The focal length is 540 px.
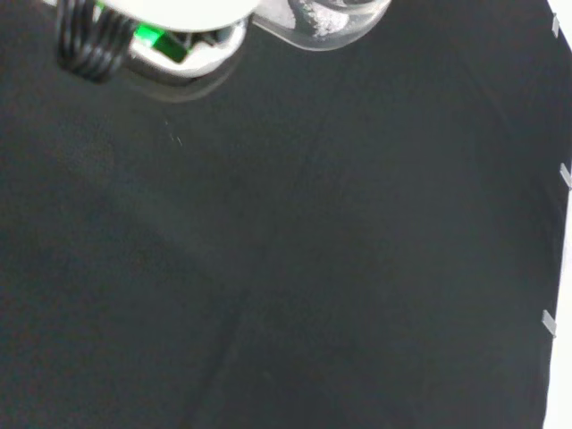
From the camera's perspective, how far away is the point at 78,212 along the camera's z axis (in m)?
0.296

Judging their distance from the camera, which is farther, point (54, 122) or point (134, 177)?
point (134, 177)

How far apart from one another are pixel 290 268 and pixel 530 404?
0.426m

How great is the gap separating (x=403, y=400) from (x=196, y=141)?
29.3 cm

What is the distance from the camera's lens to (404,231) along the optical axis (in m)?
0.517

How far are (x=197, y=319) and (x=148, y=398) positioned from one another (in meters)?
0.054

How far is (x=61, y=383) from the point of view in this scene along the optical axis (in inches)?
10.97

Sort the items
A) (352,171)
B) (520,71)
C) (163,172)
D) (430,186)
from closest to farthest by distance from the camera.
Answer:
(163,172)
(352,171)
(430,186)
(520,71)

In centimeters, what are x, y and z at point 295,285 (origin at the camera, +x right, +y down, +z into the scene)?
(0.5, 5.2, 40.5)

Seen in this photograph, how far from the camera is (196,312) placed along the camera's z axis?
341 millimetres

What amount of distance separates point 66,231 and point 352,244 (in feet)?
0.791

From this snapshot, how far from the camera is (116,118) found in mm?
320

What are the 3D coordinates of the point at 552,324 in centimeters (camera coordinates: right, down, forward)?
(35.1, 14.6, 73.3)

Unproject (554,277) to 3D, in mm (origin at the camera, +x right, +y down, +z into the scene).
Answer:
(368, 86, 764)

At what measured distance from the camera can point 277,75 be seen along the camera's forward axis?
421mm

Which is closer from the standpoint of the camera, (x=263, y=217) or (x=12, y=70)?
(x=12, y=70)

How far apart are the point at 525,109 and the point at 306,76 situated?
0.452 m

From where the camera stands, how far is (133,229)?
1.043 ft

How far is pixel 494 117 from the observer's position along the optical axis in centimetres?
69.3

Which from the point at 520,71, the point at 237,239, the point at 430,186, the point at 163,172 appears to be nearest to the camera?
the point at 163,172

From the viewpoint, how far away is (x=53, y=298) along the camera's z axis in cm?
28.1

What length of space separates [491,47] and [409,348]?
428 millimetres

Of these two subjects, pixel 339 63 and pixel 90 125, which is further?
pixel 339 63
